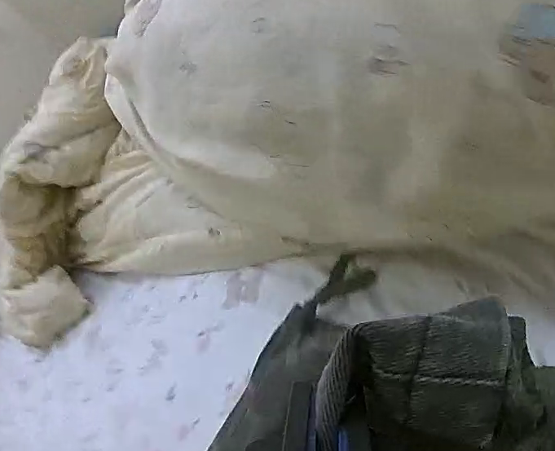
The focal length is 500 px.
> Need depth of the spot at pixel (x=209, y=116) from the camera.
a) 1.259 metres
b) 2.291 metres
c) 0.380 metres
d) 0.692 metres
c
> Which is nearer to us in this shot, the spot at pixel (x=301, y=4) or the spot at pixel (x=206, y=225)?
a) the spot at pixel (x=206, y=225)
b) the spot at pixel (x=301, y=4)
b
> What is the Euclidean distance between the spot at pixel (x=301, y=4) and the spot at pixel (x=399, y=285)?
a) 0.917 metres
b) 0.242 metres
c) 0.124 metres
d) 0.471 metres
b
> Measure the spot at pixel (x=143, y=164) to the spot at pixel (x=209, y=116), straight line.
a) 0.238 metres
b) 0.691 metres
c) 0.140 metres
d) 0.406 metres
d
